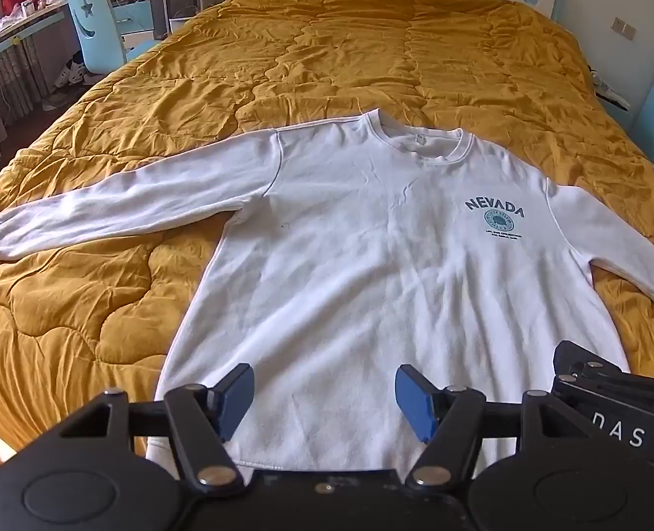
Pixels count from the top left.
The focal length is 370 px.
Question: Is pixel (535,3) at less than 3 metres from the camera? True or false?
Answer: true

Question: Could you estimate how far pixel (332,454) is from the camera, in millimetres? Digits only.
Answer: 249

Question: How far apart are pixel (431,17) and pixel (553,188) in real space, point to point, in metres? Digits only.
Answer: 1.151

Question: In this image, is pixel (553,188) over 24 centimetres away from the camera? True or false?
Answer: true

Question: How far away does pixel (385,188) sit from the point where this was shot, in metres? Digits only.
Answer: 0.508

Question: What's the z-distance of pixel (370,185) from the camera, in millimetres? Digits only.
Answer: 509

